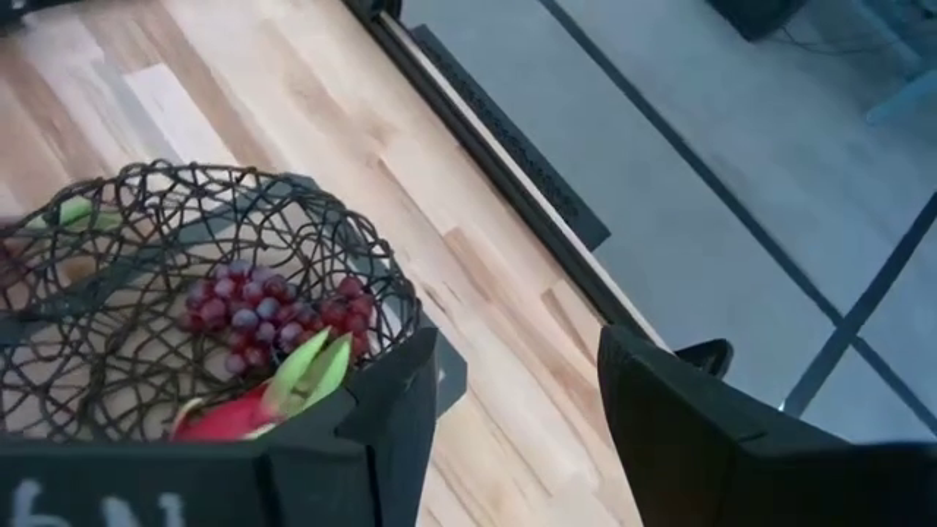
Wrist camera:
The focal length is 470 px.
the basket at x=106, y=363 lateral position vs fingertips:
left by 0.320 m
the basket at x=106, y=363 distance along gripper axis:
0.238 m
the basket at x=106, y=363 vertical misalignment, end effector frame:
down by 0.156 m
